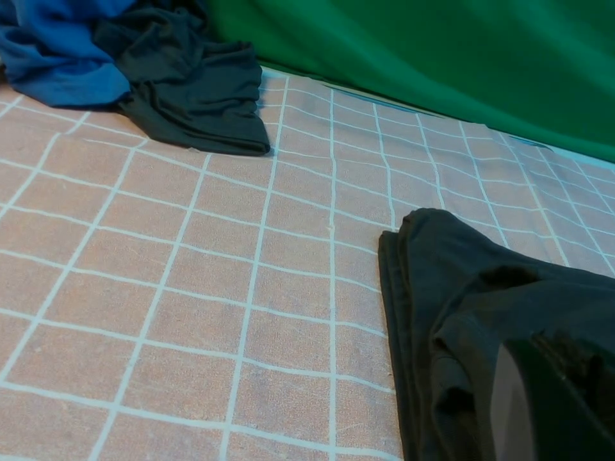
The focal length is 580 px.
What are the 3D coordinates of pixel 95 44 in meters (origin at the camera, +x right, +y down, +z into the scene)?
(-0.176, -0.155, 0.492)

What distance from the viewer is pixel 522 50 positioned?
620mm

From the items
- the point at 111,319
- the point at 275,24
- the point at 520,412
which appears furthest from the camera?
the point at 275,24

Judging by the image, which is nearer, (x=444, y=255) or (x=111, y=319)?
(x=111, y=319)

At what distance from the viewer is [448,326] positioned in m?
0.307

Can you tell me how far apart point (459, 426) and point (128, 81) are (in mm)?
383

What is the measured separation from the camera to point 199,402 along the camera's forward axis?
10.35 inches

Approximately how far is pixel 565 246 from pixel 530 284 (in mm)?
153

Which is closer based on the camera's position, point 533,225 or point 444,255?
point 444,255

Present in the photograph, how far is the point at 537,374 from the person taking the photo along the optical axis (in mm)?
98

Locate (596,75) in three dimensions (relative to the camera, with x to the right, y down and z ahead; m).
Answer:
(0.318, -0.171, 0.633)

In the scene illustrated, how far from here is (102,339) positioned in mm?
278

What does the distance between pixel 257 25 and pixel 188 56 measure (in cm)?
11.5

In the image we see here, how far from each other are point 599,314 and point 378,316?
0.432 feet

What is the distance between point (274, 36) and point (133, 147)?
9.95 inches

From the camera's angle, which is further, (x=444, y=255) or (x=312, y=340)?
(x=444, y=255)

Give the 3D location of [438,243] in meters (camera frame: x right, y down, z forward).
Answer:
(0.091, 0.009, 0.401)

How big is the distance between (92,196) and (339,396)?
199 mm

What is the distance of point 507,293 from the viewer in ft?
1.128

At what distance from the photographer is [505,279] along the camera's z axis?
36.4 cm

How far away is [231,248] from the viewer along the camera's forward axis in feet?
1.183

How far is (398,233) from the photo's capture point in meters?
0.417

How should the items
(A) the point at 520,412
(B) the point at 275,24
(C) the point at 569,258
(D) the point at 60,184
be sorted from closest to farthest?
(A) the point at 520,412
(D) the point at 60,184
(C) the point at 569,258
(B) the point at 275,24
